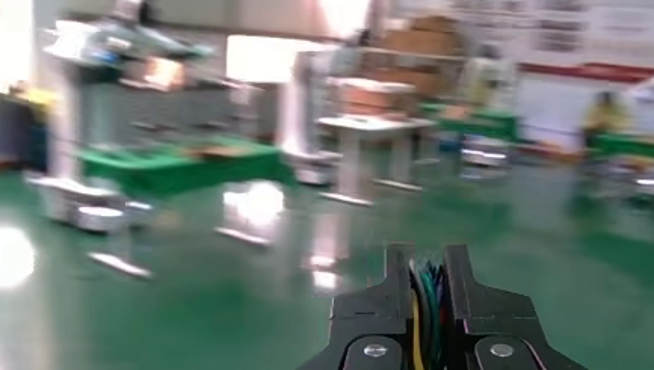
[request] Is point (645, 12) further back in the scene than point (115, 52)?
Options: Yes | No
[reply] Yes
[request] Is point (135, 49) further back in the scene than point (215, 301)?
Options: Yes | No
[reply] Yes
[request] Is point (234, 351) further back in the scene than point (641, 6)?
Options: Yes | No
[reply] No
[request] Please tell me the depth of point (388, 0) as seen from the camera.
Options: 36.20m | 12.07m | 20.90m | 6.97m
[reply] 6.97m
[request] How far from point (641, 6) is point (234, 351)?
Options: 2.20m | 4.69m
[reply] 4.69m
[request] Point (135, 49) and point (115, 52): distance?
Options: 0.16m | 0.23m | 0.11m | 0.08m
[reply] 0.11m
